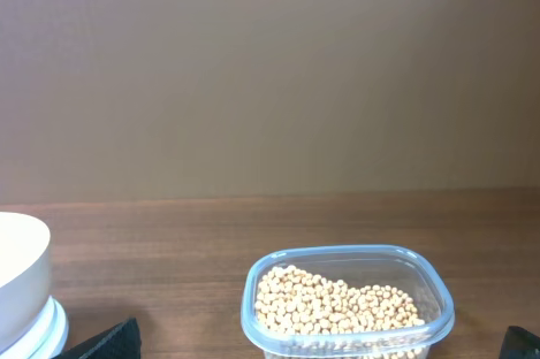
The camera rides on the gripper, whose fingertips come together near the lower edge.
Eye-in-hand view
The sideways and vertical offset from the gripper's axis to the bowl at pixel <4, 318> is 22.1 centimetres to the left and 10.7 centimetres down.
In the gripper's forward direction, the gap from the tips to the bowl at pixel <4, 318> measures 12.8 centimetres.
